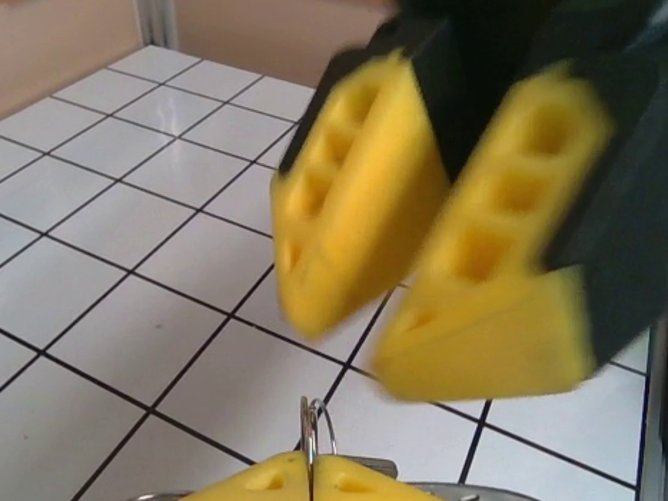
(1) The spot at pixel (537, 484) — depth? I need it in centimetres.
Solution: 35 cm
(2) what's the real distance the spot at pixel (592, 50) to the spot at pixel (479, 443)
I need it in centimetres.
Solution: 32 cm
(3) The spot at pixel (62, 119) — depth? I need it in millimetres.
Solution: 650 mm
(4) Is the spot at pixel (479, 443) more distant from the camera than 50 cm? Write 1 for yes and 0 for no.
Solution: 0
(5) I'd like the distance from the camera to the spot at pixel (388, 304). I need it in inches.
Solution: 18 in
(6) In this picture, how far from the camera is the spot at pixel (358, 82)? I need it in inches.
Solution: 5 in
